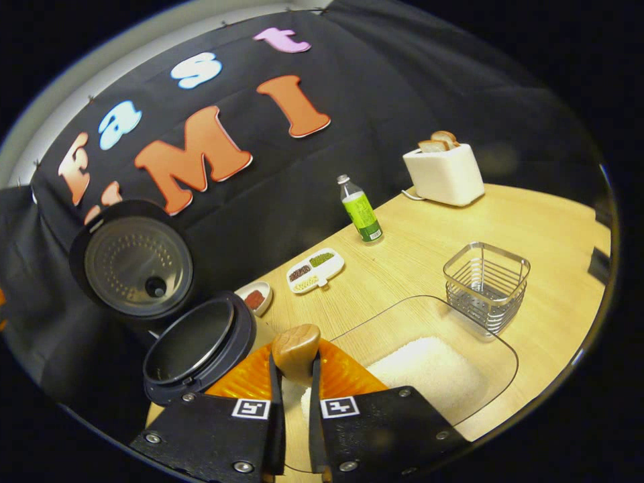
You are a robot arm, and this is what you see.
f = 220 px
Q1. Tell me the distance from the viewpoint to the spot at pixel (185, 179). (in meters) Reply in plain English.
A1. The distance between the lens and the spot at pixel (185, 179) is 0.590 meters.

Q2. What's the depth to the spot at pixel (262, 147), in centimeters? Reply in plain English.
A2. From the lens, the spot at pixel (262, 147) is about 63.3 centimeters away.

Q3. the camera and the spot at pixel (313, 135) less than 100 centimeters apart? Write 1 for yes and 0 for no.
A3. 1

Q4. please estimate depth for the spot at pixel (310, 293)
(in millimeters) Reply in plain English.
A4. The depth of the spot at pixel (310, 293) is 515 millimeters.

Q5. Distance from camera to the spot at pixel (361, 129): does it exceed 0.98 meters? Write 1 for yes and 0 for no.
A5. 0

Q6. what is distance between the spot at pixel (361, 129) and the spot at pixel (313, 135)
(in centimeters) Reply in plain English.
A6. The 3D distance between the spot at pixel (361, 129) and the spot at pixel (313, 135) comes to 19.2 centimeters.

